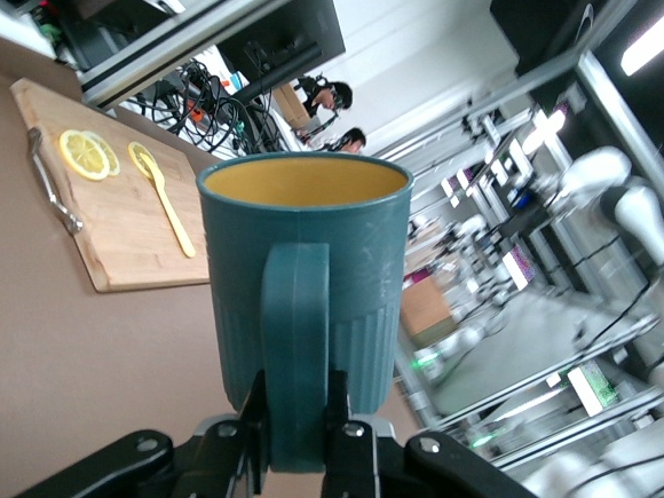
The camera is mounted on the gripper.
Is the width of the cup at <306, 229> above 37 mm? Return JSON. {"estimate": true}
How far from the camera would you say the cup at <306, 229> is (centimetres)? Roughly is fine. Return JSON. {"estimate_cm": 13}
